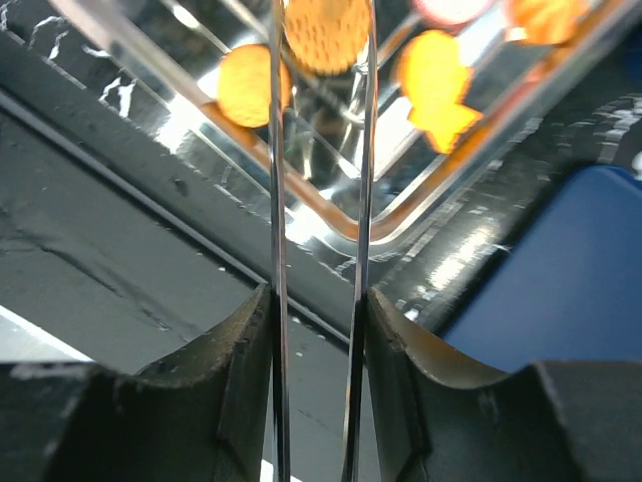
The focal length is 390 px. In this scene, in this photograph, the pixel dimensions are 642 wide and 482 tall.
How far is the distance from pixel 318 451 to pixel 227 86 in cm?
27.3

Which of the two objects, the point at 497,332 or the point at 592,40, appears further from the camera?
the point at 497,332

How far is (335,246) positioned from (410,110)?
0.091 metres

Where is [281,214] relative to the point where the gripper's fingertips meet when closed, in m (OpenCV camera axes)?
(-0.025, -0.039, 0.096)

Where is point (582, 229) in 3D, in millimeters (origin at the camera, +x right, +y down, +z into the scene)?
(166, -10, 251)

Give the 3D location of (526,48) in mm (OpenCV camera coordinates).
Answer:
(112, -109, 216)

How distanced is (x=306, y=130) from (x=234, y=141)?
43mm

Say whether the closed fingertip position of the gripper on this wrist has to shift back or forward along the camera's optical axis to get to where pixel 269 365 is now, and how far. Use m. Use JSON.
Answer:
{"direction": "back", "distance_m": 0.034}

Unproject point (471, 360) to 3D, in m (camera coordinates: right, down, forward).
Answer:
(0.030, 0.024, 0.080)

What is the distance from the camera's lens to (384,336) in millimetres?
96

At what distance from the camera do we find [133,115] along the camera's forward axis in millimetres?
232

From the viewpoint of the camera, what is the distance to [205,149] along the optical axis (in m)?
0.237

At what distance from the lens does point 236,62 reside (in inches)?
8.43

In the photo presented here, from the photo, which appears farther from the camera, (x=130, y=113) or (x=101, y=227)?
(x=101, y=227)

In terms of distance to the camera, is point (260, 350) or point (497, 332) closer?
point (260, 350)

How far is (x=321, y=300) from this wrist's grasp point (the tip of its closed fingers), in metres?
0.130

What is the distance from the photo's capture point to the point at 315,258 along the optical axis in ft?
0.866

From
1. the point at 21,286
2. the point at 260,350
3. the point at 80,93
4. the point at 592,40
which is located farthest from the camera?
the point at 21,286

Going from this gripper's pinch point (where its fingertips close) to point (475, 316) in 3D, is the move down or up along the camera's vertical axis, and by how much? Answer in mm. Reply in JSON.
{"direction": "down", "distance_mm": 30}

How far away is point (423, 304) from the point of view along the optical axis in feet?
0.887

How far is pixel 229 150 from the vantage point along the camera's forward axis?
0.756 feet

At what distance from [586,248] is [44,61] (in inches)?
13.82

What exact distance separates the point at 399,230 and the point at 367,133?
0.203 feet

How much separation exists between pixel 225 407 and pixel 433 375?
37 millimetres

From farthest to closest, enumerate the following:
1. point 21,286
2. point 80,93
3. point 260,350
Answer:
point 21,286 > point 80,93 > point 260,350

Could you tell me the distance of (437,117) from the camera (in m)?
0.215

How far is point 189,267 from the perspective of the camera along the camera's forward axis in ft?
0.861
